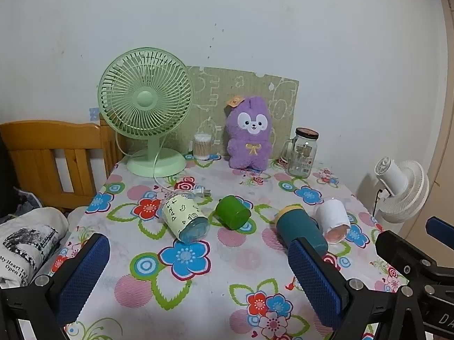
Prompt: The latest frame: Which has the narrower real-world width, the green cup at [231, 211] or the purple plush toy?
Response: green cup

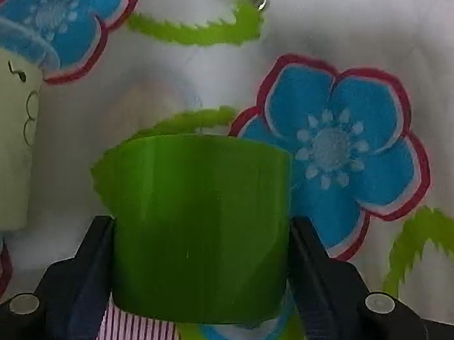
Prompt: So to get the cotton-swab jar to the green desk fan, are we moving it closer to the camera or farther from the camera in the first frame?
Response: closer

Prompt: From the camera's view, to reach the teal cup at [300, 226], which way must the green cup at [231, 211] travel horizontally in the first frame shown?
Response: right

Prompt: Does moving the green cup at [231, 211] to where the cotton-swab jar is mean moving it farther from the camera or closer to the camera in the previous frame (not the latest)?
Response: farther

